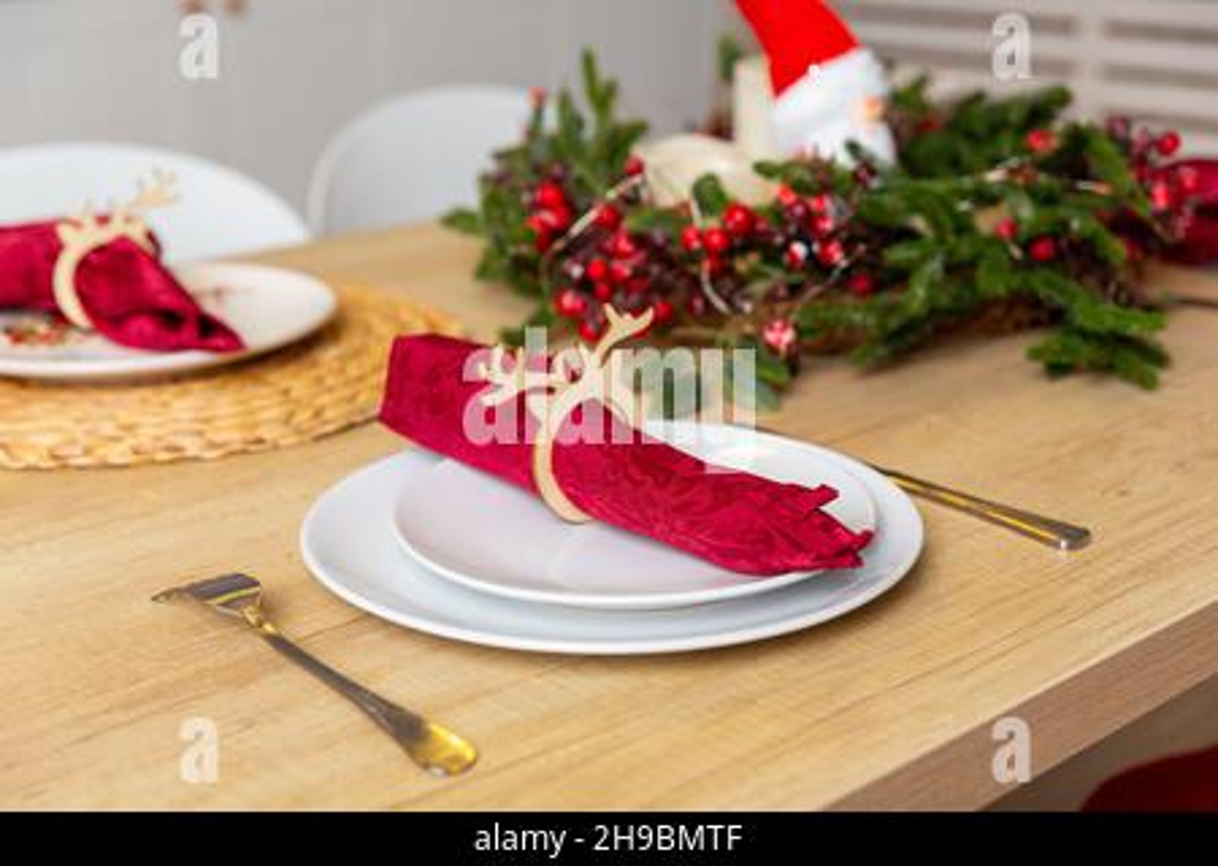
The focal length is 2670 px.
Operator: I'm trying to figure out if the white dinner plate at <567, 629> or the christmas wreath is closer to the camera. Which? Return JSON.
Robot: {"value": "white dinner plate"}
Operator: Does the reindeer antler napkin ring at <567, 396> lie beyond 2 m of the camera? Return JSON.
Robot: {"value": false}
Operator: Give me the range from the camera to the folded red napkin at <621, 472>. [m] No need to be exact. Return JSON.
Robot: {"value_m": 1.19}
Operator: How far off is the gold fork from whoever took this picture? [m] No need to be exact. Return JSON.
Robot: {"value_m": 1.08}
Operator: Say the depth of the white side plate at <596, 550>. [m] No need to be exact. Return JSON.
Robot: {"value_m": 1.19}
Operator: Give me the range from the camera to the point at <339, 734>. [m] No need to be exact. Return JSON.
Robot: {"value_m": 1.07}
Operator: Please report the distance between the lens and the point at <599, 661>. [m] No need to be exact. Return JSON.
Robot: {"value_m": 1.12}
